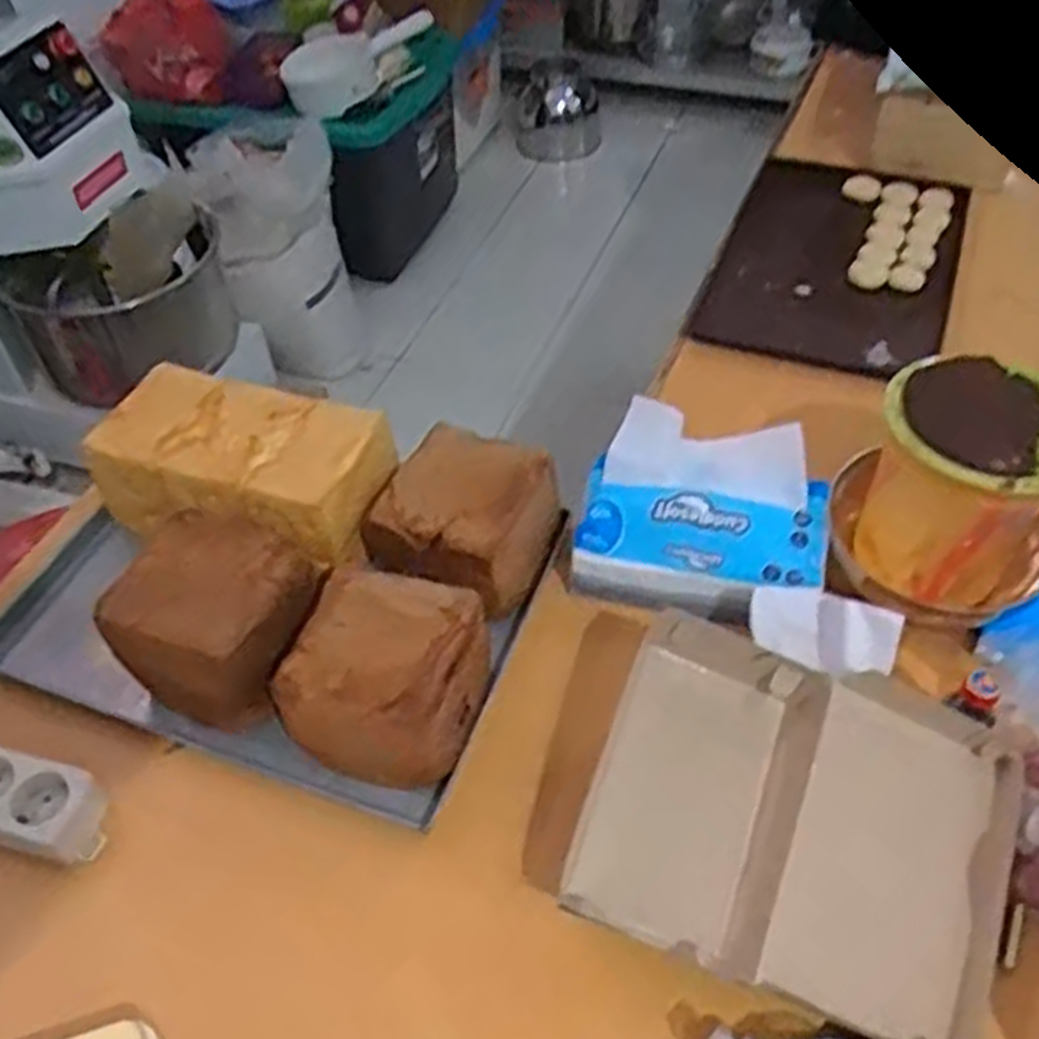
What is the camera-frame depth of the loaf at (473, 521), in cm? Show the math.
Opposite edges: (390, 478), (550, 551)
Physical size parallel to the image plane ≈ 14.0 cm
Size in pixels = √((550 - 390)² + (551 - 478)²) = 176 px
Focal length ≈ 1000 px
Depth = focal length · physical size / size in pixels = 1000 · 14.0 / 176 = 79.5 cm
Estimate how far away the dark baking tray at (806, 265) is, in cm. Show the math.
Opposite edges: (721, 251), (952, 298)
Physical size parallel to the image plane ≈ 25.8 cm
Size in pixels = √((952 - 721)² + (298 - 251)²) = 236 px
Depth = focal length · physical size / size in pixels = 1000 · 25.8 / 236 = 109.3 cm
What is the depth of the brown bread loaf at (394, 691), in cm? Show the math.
Opposite edges: (272, 678), (490, 677)
Physical size parallel to the image plane ≈ 15.5 cm
Size in pixels = √((490 - 272)² + (678 - 677)²) = 218 px
Depth = focal length · physical size / size in pixels = 1000 · 15.5 / 218 = 71.1 cm
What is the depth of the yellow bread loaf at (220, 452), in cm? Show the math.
Opposite edges: (85, 436), (373, 501)
Physical size parallel to the image plane ≈ 25.0 cm
Size in pixels = √((373 - 85)² + (501 - 436)²) = 295 px
Depth = focal length · physical size / size in pixels = 1000 · 25.0 / 295 = 84.7 cm
